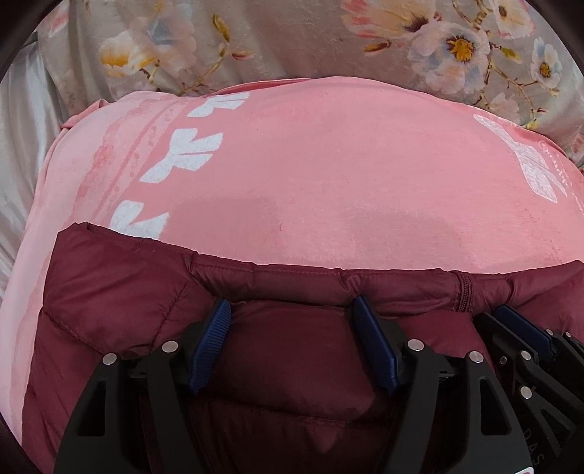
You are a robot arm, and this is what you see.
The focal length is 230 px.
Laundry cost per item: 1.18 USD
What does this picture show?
A shiny maroon padded garment lies on pink fabric with white markings, with floral fabric behind it and black gripper parts in the foreground.
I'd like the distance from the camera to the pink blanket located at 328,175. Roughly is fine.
210 millimeters
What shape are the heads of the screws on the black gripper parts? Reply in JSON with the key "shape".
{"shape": "round"}
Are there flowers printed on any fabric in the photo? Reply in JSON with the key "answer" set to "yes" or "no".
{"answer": "yes"}
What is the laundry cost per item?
The laundry cost per item is 1.18 USD.
